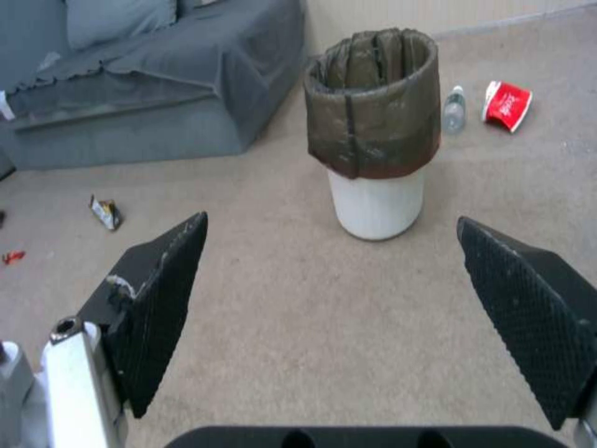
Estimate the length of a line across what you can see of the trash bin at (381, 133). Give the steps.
Physical size: about 23.6 cm
Edges: (308, 139), (439, 130)
Apparent size = sqrt((439 - 308)^2 + (139 - 130)^2) = 131 px
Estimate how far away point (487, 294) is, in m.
0.101
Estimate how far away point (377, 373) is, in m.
0.458
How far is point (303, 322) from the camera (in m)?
0.550
